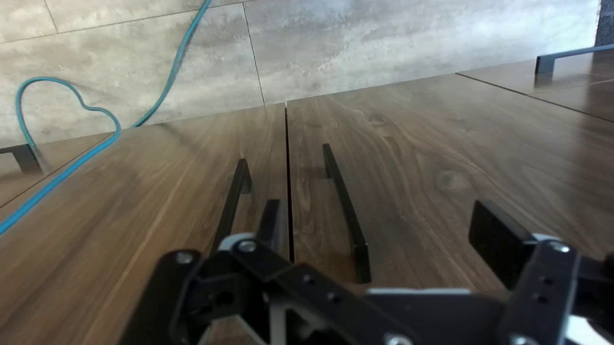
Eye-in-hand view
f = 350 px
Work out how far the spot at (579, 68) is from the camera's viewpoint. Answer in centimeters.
72.7

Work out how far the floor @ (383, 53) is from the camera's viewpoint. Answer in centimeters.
92.6

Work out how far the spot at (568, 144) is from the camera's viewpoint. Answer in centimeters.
41.1

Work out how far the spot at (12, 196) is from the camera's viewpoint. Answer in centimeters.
57.8

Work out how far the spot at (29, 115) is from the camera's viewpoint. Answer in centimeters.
92.2

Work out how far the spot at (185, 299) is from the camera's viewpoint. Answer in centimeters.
9.0

